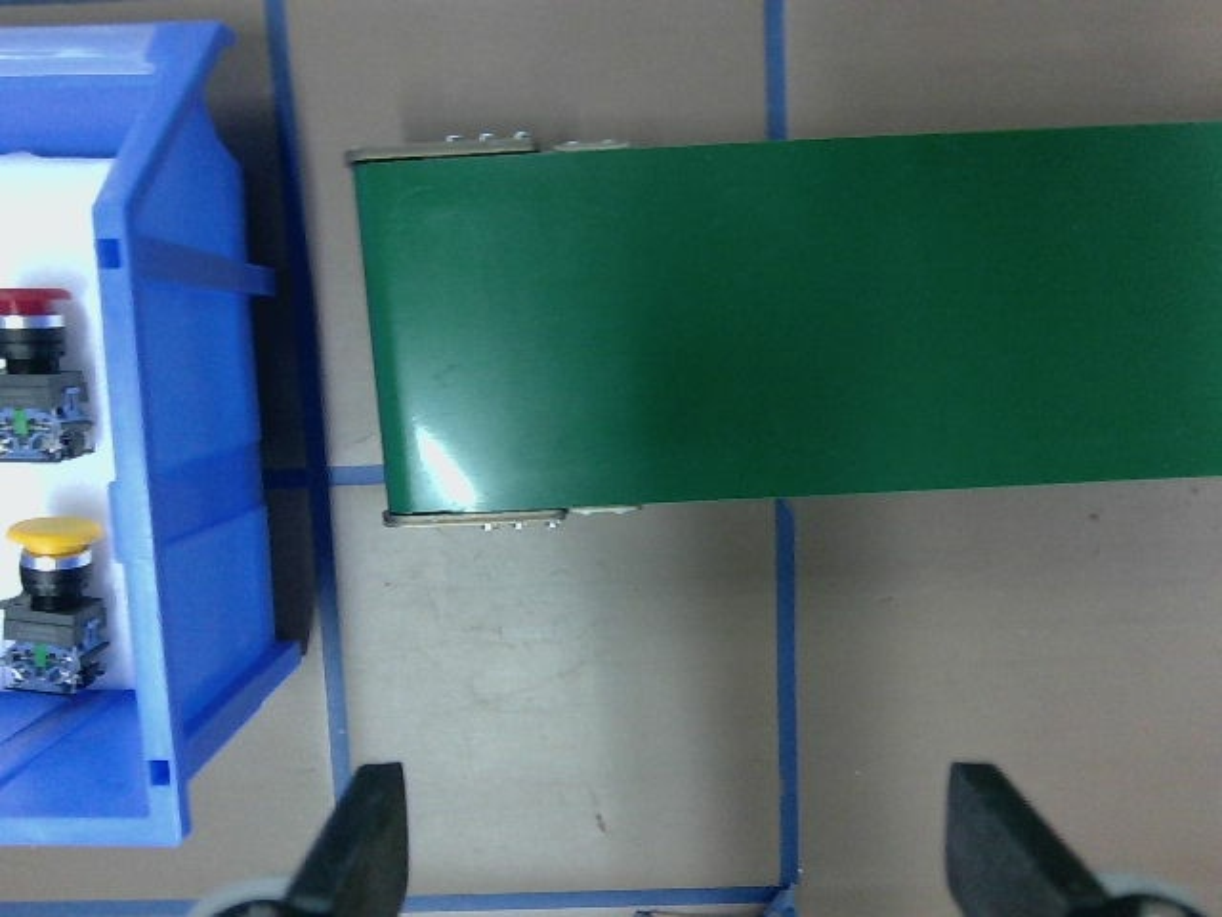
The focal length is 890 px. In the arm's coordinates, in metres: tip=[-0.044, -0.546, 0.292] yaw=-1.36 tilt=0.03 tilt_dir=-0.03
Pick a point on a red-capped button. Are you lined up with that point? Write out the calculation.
Red-capped button: at (20, 300)
Where the gripper would land: (641, 523)
Gap right in the picture: about -0.268 m
Gap up in the picture: about 0.115 m
Picture right, in the arm's axes = (cos(yaw), sin(yaw)) = (cos(-1.36), sin(-1.36)) = (0.209, -0.978)
Picture up, in the arm's axes = (-sin(yaw), cos(yaw)) = (0.978, 0.209)
Move = gap right * picture right + gap up * picture up = -0.268 * (0.209, -0.978) + 0.115 * (0.978, 0.209) = (0.056, 0.286) m
Target = tip + move = (-0.044, -0.546) + (0.056, 0.286) = (0.012, -0.260) m
Length of the move = sqrt(0.056^2 + 0.286^2) = 0.291 m
Lined up (within 0.02 m)? 0.291 >= 0.02, so no
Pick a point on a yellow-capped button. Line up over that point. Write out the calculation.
Yellow-capped button: at (48, 535)
Where the gripper would land: (641, 523)
Gap right in the picture: about -0.270 m
Gap up in the picture: about 0.010 m
Picture right, in the arm's axes = (cos(yaw), sin(yaw)) = (cos(-1.36), sin(-1.36)) = (0.209, -0.978)
Picture up, in the arm's axes = (-sin(yaw), cos(yaw)) = (0.978, 0.209)
Move = gap right * picture right + gap up * picture up = -0.270 * (0.209, -0.978) + 0.010 * (0.978, 0.209) = (-0.047, 0.266) m
Target = tip + move = (-0.044, -0.546) + (-0.047, 0.266) = (-0.091, -0.280) m
Length of the move = sqrt((-0.047)^2 + 0.266^2) = 0.270 m
Lined up to begin with (within 0.02 m)? 0.270 >= 0.02, so no
